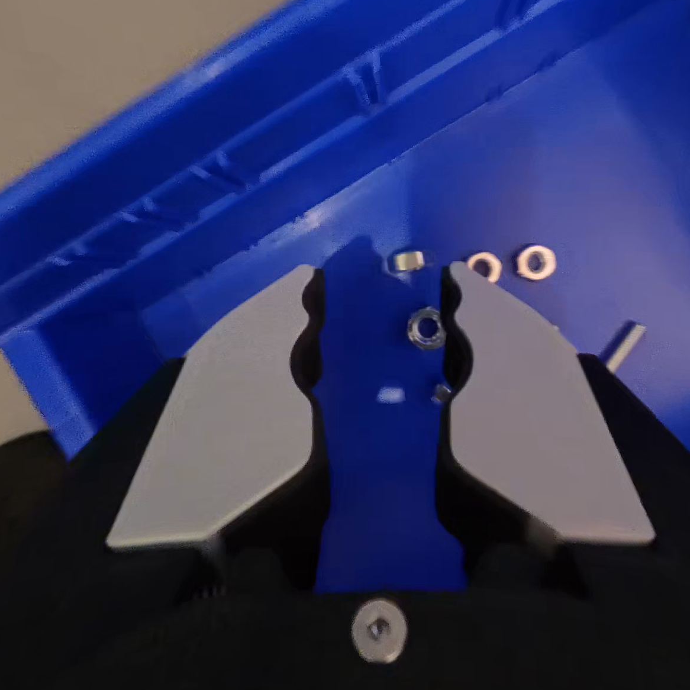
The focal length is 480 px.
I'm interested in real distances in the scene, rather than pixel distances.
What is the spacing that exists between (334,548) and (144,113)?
0.186 meters

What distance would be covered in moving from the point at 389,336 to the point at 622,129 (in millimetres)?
124

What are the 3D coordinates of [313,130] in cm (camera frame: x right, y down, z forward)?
(-0.8, -6.3, 13.4)

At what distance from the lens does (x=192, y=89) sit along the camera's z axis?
9.6 centimetres

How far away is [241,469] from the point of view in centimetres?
7.6

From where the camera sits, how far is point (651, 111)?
167 mm

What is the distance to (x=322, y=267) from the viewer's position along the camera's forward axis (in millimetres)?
199

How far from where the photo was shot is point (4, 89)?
0.209m

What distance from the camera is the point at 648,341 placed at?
0.607 feet

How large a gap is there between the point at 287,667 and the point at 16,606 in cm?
3.5

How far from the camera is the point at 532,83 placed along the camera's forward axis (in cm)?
17.2

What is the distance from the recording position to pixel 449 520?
0.078m

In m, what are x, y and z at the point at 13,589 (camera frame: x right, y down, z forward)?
(-0.039, 0.028, 0.065)

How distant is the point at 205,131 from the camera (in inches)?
4.37

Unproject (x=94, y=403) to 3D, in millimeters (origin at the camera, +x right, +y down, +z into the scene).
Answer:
(-86, 18, 179)
